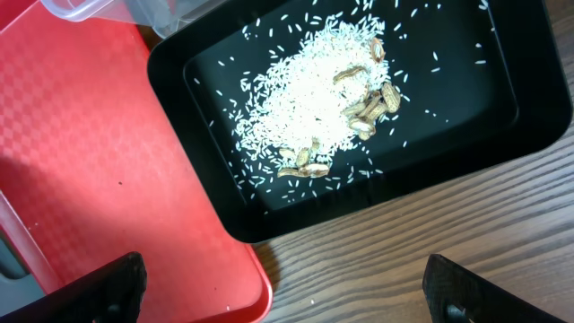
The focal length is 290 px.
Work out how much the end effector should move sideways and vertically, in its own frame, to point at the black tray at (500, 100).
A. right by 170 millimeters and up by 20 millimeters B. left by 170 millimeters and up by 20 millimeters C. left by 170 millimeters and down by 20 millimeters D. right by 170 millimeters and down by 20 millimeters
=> A
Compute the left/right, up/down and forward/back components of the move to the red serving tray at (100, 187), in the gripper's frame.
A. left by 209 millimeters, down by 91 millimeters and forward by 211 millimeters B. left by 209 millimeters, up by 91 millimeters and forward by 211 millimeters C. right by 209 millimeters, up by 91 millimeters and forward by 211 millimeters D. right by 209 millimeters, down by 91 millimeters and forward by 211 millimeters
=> A
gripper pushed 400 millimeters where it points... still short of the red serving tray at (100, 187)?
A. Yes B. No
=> B
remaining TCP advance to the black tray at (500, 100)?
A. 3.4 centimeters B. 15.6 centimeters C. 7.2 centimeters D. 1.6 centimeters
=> B
